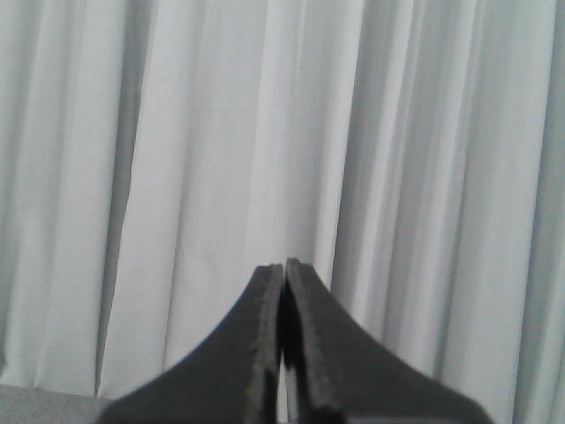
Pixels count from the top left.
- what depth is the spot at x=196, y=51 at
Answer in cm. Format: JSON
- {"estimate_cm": 66.7}
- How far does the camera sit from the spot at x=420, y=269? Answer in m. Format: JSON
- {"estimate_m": 0.697}
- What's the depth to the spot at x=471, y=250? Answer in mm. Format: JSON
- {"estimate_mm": 729}
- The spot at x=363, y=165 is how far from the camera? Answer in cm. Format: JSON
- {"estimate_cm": 71.9}
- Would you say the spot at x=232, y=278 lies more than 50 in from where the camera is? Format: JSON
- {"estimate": false}
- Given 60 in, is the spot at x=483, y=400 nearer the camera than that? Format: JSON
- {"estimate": true}
